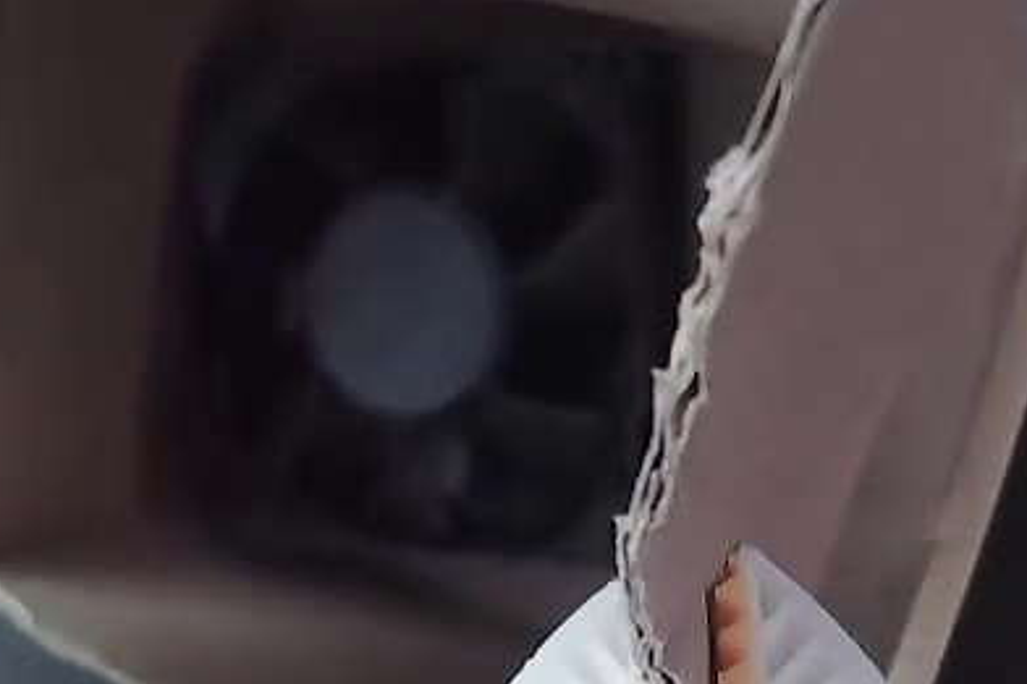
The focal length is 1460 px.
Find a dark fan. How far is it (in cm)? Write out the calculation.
Pixel: (446, 239)
Endpoints: (444, 58), (444, 546)
Size in pixels = 546 − 58 = 488 px
Physical size ≈ 9.3 cm
Distance from the camera = focal length × physical size ÷ size in pixels = 1460 × 9.3 ÷ 488 = 27.8 cm
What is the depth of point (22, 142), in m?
0.234
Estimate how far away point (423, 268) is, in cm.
26.4
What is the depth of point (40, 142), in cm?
23.8
